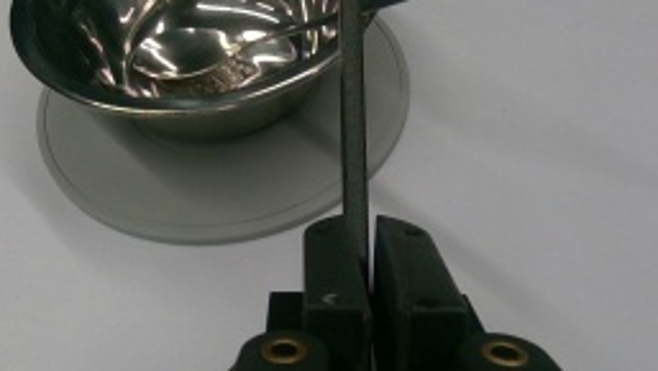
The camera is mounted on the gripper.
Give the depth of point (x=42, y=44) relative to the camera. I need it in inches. 7.7
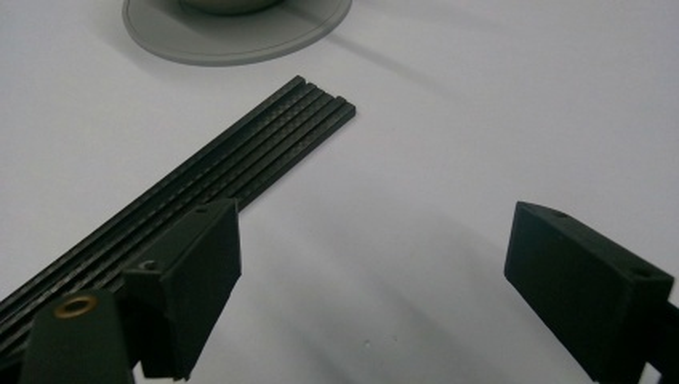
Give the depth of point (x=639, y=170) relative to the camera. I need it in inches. 6.4
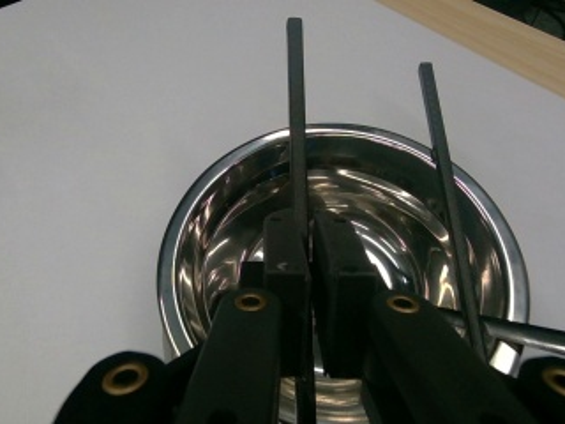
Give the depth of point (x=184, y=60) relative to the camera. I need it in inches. 11.7
